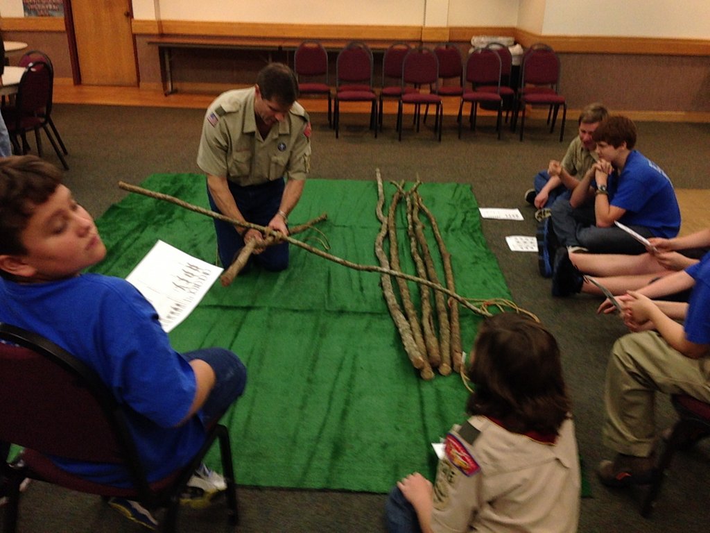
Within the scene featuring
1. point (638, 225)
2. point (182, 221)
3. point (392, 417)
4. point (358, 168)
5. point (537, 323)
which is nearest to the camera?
point (537, 323)

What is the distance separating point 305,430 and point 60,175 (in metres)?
1.41

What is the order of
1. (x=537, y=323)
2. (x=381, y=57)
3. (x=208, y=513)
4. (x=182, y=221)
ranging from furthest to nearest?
(x=381, y=57)
(x=182, y=221)
(x=208, y=513)
(x=537, y=323)

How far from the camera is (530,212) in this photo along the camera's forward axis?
4.66m

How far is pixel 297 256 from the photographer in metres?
3.76

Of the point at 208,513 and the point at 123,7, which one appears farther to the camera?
the point at 123,7

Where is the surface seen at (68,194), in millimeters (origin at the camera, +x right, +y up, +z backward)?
(-585, 147, -1232)

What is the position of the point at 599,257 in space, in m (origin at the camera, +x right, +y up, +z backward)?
(1.32, 0.05, -3.26)

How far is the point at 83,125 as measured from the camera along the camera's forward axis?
22.3 feet

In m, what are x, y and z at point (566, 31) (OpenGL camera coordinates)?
(2.62, 2.90, -7.45)

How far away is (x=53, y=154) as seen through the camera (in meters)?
5.79

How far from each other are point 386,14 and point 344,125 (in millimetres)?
2251

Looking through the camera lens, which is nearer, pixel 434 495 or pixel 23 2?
pixel 434 495

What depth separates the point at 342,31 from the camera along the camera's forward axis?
842 cm

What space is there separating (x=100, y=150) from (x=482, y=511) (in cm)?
559

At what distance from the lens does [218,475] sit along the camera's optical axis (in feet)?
6.19

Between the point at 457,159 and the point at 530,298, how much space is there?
2.99 m

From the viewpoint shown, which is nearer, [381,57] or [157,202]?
[157,202]

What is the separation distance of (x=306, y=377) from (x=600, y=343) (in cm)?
146

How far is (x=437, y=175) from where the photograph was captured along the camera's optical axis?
548 cm

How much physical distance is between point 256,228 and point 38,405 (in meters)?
1.69

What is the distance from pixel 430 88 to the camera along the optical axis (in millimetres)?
7605

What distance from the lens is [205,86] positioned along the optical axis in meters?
8.91
